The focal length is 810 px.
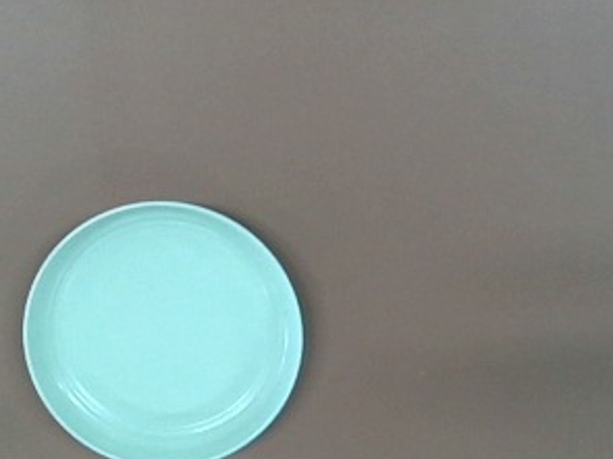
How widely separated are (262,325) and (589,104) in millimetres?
279

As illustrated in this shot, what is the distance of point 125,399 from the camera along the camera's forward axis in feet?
1.94

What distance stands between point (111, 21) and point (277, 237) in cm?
19.1

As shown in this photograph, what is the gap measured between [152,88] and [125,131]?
36 mm

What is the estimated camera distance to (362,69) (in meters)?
0.57

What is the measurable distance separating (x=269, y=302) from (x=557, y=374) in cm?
22.4

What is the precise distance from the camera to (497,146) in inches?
22.90

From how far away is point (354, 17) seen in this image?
561 mm

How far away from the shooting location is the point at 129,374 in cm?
59.0

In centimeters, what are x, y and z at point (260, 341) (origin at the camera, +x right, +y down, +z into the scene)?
(-3.4, 8.2, 58.9)

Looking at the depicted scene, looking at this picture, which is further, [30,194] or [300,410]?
[300,410]

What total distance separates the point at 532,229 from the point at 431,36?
0.16 m

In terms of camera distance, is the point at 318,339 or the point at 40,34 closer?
the point at 40,34

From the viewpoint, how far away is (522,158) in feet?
1.92

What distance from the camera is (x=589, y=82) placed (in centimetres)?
57.8

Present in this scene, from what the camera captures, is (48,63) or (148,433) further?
(148,433)

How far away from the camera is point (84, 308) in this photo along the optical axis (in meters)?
0.58

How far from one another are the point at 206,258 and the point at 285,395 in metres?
0.11

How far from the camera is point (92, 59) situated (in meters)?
0.56

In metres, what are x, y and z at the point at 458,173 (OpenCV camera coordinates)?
(0.107, -0.040, 0.583)

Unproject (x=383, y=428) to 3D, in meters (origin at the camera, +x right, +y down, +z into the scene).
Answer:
(0.057, 0.151, 0.613)
